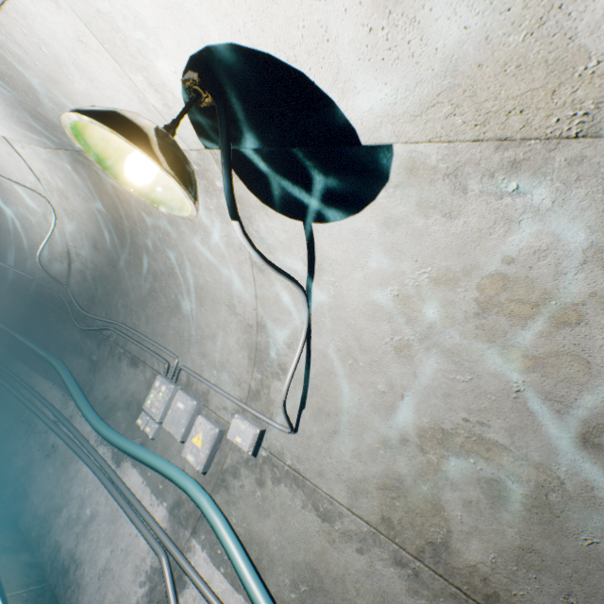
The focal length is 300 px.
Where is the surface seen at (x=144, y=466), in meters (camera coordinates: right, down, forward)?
(-1.65, 1.73, 3.18)

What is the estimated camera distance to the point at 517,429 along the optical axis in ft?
5.18

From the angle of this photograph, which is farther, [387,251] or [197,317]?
[197,317]

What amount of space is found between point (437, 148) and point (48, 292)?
5.62 meters

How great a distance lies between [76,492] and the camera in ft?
11.2

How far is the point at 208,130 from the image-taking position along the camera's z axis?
1.52m

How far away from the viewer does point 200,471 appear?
9.00 feet

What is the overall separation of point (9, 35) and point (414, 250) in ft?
7.80

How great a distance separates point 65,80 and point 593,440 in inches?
130

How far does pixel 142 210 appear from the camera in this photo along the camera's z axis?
3.04m

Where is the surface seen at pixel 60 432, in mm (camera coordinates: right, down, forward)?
(-2924, 1585, 3662)

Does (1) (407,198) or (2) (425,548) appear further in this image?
(2) (425,548)

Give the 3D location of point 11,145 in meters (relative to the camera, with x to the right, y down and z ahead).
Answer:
(-3.52, -1.89, 3.66)

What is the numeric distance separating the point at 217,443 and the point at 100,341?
253cm

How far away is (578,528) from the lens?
149 centimetres

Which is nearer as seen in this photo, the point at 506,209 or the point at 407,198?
the point at 506,209

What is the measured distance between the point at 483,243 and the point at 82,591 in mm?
4448

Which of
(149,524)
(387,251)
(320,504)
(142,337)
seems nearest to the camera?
(387,251)

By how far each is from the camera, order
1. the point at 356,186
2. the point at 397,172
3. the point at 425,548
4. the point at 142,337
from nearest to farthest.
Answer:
the point at 397,172 → the point at 356,186 → the point at 425,548 → the point at 142,337

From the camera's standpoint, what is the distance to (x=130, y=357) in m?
3.84

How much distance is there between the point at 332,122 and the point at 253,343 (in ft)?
6.53

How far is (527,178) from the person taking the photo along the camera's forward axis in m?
1.04

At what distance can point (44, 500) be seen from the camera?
3.52 m
